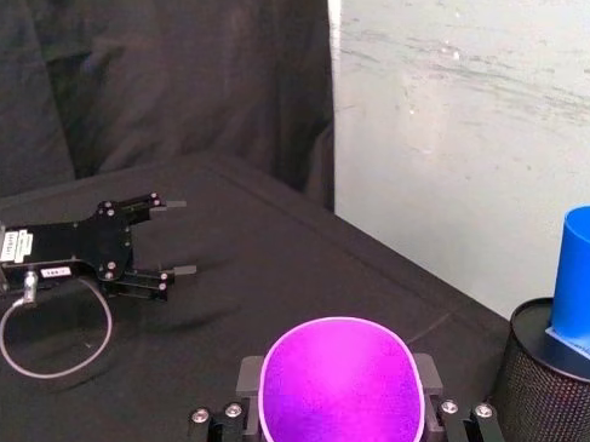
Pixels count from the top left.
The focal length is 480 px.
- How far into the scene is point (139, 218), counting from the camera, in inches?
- 17.5 inches
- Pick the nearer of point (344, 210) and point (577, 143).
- Point (577, 143)
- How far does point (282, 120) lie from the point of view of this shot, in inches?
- 38.1 inches
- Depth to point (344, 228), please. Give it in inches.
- 25.3 inches
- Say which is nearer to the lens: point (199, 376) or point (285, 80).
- Point (199, 376)
